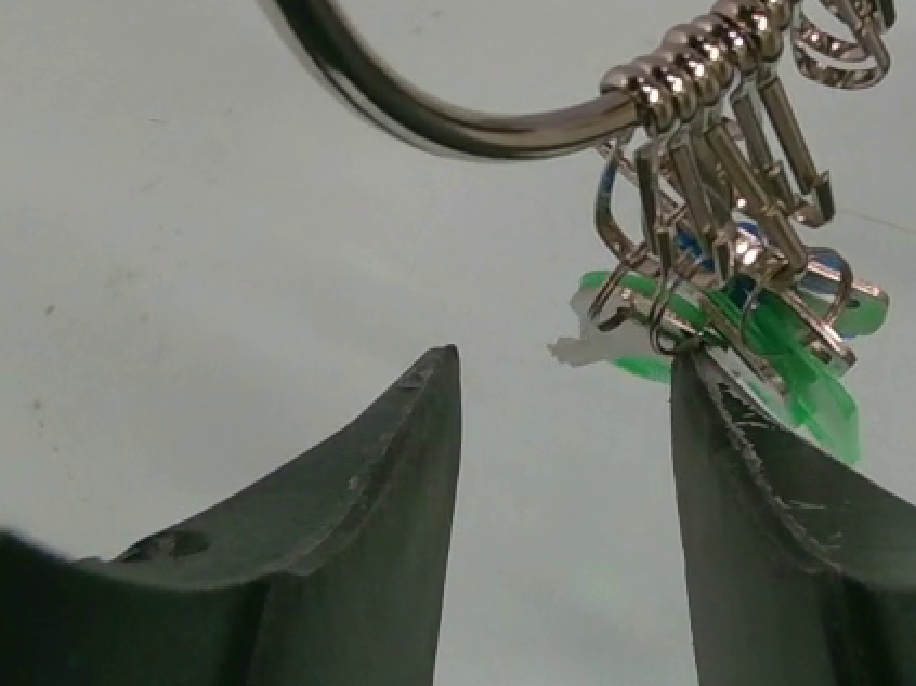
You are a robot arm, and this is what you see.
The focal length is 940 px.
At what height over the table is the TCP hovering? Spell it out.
Eighteen centimetres
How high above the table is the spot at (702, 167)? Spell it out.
Twenty-one centimetres
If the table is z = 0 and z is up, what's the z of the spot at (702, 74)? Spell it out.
Twenty-three centimetres
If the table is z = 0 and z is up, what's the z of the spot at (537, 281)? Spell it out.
Zero centimetres
